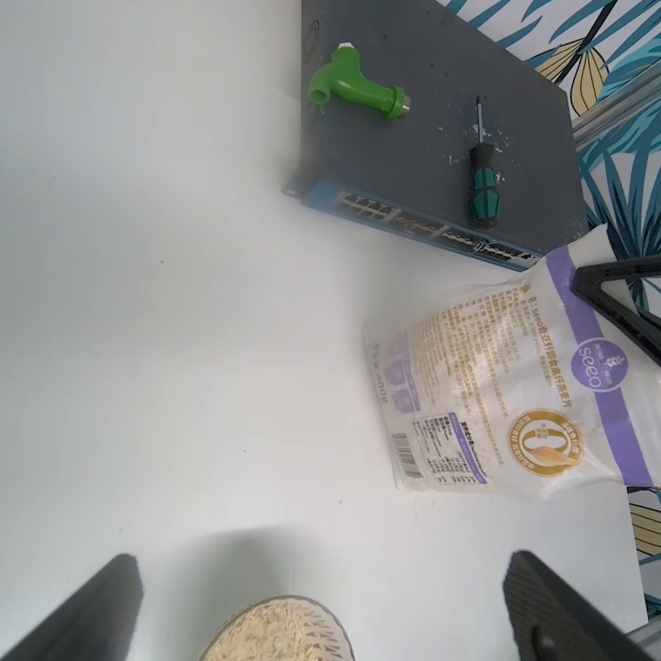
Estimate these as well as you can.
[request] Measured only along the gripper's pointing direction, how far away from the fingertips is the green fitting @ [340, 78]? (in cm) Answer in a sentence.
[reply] In the gripper's forward direction, the gap from the tips to the green fitting @ [340, 78] measures 35.1 cm.
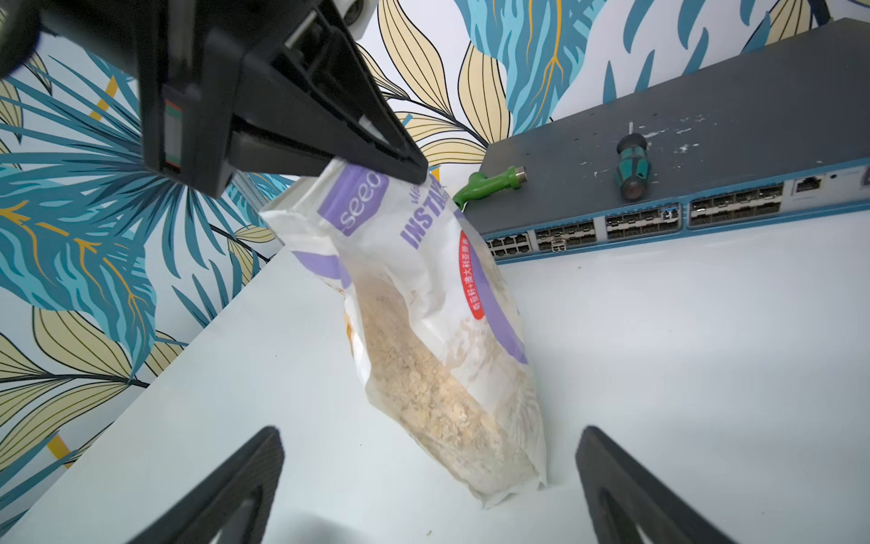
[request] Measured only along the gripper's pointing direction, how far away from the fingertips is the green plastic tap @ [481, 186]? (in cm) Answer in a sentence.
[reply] In the gripper's forward direction, the gap from the tips to the green plastic tap @ [481, 186] measures 35.8 cm.
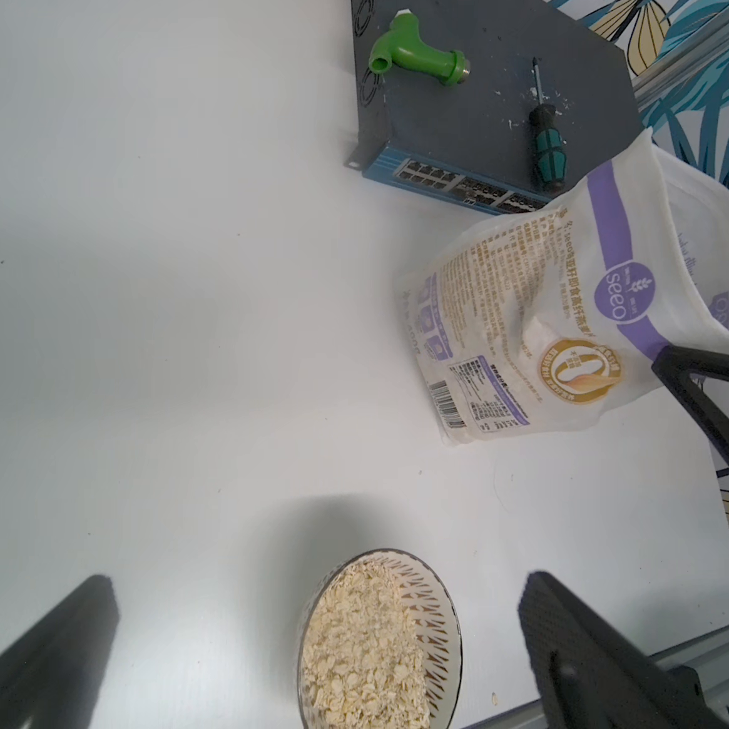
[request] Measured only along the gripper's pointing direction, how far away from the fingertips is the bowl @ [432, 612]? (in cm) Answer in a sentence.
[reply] In the gripper's forward direction, the gap from the tips to the bowl @ [432, 612] measures 11.4 cm.
